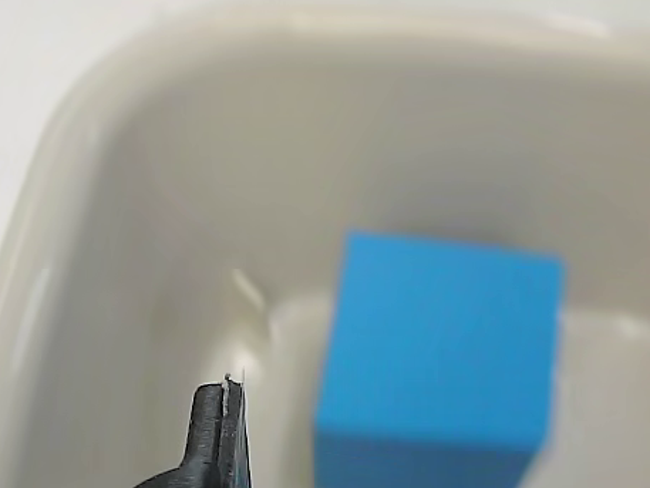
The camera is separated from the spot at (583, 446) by 9 inches.
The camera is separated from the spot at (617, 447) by 9 inches.
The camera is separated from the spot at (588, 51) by 7 inches.
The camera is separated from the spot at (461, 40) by 7 inches.
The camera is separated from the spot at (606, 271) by 9 inches.
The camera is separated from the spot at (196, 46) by 8 inches.
